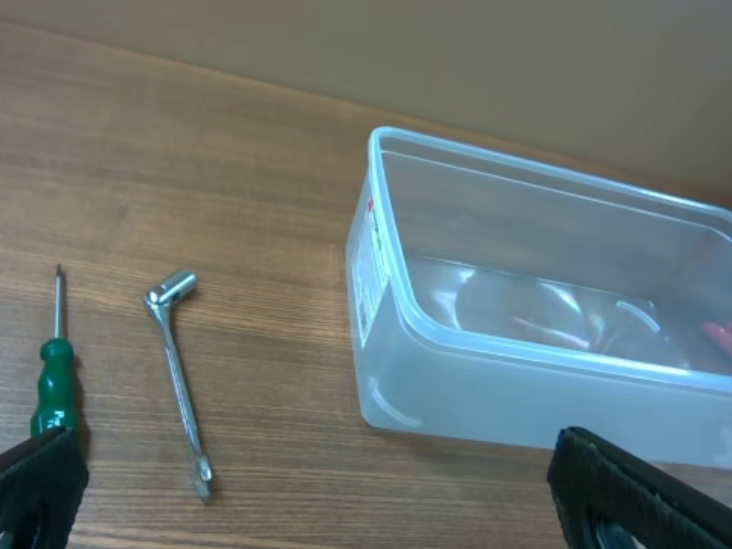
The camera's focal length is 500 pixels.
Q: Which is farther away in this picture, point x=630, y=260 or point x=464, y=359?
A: Point x=630, y=260
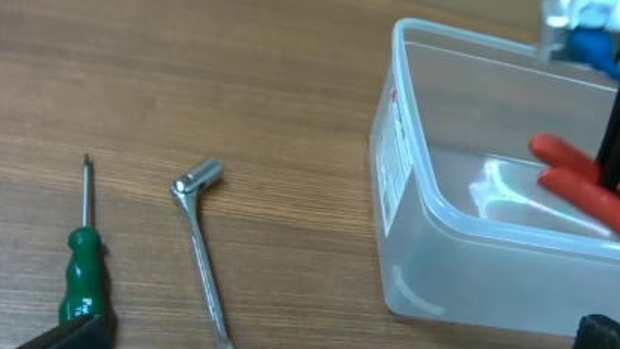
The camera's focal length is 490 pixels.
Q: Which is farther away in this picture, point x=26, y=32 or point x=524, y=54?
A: Point x=26, y=32
